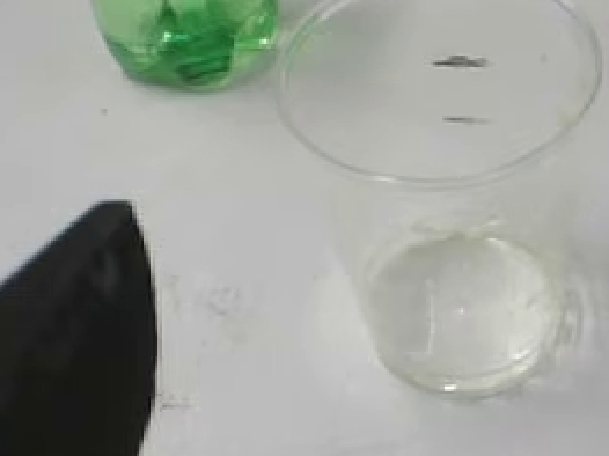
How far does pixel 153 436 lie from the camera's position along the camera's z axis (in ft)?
1.01

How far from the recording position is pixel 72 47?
415 millimetres

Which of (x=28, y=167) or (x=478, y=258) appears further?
(x=28, y=167)

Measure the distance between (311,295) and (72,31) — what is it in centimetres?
15.5

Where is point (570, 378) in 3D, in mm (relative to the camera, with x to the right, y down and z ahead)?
(69, 39, 296)

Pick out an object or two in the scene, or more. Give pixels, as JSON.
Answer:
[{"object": "transparent cup", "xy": [443, 174]}]

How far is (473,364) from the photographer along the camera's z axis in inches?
11.60

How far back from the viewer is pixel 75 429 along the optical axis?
0.10 meters

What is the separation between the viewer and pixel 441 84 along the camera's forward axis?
0.29m

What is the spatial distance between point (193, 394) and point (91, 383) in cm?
20.8

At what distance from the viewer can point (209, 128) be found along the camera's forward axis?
378mm

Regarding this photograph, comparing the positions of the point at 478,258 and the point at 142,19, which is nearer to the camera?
the point at 478,258

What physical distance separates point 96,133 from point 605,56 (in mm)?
170

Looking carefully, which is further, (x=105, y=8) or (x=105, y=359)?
(x=105, y=8)

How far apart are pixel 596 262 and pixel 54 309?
242 millimetres

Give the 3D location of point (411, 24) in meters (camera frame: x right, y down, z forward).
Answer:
(0.026, -0.051, 0.281)

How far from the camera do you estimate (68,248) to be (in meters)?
0.11

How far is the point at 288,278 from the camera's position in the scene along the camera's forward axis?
33.2 centimetres
